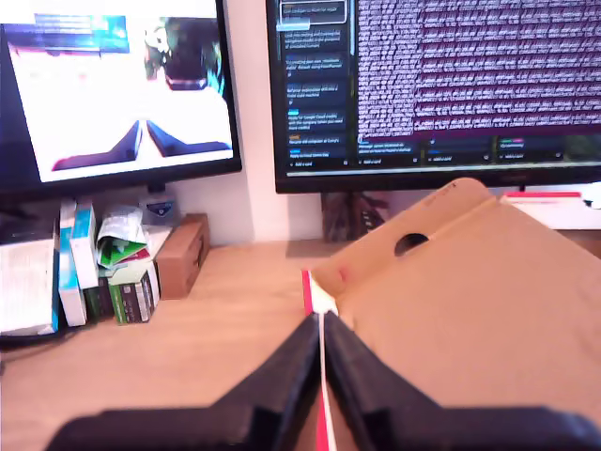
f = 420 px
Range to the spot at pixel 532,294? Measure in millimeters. 297 millimeters.
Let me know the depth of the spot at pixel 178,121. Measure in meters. 0.489 meters.
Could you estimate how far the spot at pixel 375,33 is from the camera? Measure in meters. 0.445 meters.
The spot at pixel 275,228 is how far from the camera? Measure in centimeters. 63.1 centimeters.
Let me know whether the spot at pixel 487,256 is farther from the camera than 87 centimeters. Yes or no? No.
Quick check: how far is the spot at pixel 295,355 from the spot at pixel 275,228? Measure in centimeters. 53.4 centimeters.
